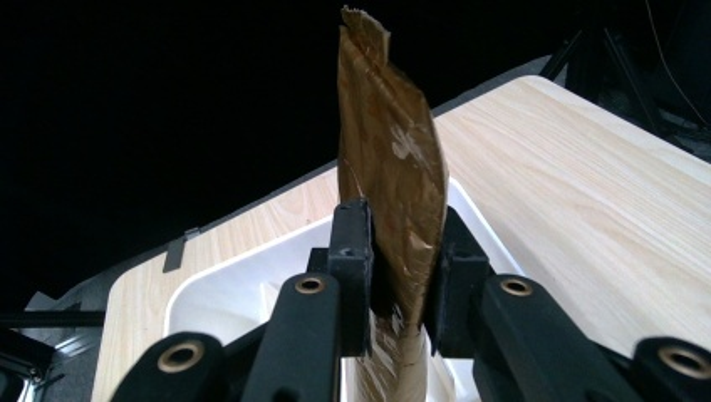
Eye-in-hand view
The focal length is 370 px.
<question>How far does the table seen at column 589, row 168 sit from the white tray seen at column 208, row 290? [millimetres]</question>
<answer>About 364 millimetres.</answer>
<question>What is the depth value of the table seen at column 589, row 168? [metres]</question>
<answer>About 0.352 metres.</answer>
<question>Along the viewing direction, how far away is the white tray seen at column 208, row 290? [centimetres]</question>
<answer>About 28.9 centimetres from the camera.</answer>
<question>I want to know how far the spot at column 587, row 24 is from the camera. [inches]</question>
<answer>About 40.7 inches.</answer>
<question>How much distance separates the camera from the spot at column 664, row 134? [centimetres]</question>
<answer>Maybe 108.1 centimetres.</answer>
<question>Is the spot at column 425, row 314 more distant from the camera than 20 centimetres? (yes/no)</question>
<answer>No.</answer>
